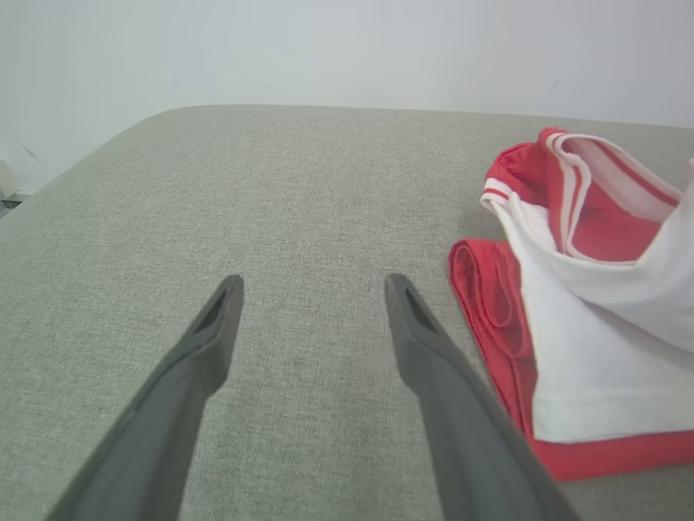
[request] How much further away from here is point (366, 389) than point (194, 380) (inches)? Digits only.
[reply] 3.6
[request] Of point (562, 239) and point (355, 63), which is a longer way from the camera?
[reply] point (355, 63)
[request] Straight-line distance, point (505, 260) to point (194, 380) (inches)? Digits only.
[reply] 6.1
